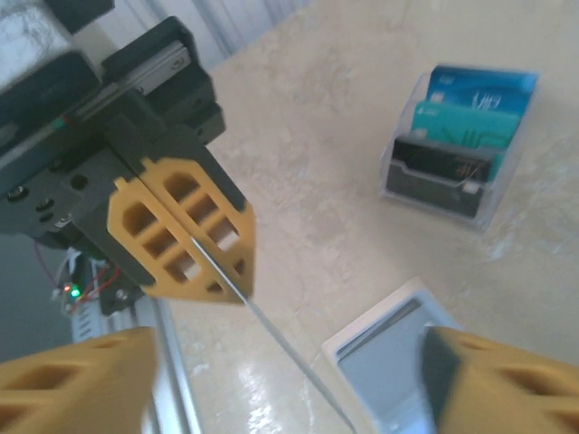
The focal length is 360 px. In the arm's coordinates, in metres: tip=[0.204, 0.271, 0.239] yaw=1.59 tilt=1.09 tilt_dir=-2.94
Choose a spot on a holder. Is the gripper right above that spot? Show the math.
Holder: pixel (389, 357)
Spot straight below the gripper: (389, 415)
Offset right in the picture: about 0.006 m
Offset up in the picture: about 0.042 m
Picture right, in the arm's axes = (cos(yaw), sin(yaw)) = (cos(1.59), sin(1.59)) = (-0.019, 1.000)
Picture up, in the arm's axes = (-sin(yaw), cos(yaw)) = (-1.000, -0.019)
Move = offset right * picture right + offset up * picture up = 0.006 * (-0.019, 1.000) + 0.042 * (-1.000, -0.019) = (-0.042, 0.005) m
Target = tip + move = (0.204, 0.271) + (-0.042, 0.005) = (0.162, 0.276) m
Length of the move = sqrt((-0.042)^2 + 0.005^2) = 0.042 m
Lined up (within 0.02 m)? 0.042 >= 0.02, so no
